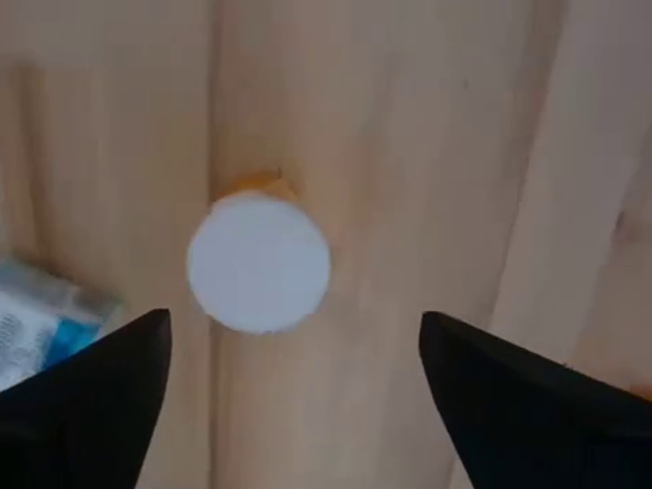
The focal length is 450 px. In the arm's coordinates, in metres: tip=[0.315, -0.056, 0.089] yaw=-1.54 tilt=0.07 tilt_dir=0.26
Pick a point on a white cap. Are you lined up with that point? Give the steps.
White cap: pixel (258, 250)
Where the gripper would land: (297, 288)
Error right in the picture ≈ -0.012 m
Error up in the picture ≈ 0.013 m
Picture right, in the arm's axes = (cos(yaw), sin(yaw)) = (cos(-1.54), sin(-1.54)) = (0.031, -1.000)
Picture up, in the arm's axes = (-sin(yaw), cos(yaw)) = (1.000, 0.031)
Move = error right × picture right + error up × picture up = -0.012 × (0.031, -1.000) + 0.013 × (1.000, 0.031) = (0.013, 0.012) m
New position = tip + move = (0.315, -0.056) + (0.013, 0.012) = (0.328, -0.044) m
Length of the move = √(0.013² + 0.012²) = 0.018 m
Lined up (within 0.02 m)? 0.018 < 0.02, so yes
